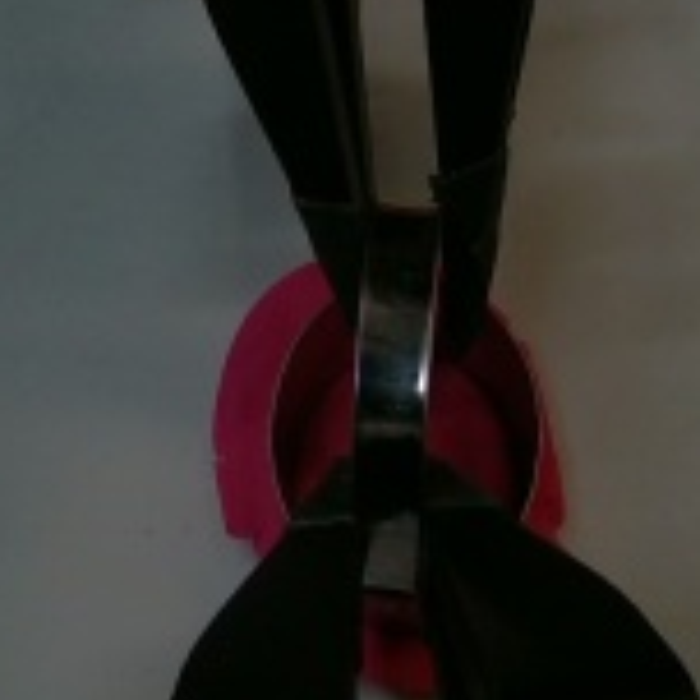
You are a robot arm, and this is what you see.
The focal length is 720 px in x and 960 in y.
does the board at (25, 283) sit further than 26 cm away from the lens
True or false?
False
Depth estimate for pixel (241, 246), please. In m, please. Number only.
0.172
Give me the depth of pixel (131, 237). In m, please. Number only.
0.173
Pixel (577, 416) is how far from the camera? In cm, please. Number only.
15.5
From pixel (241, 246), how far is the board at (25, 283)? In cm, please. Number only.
5.0
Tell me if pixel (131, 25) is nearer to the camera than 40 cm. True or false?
True
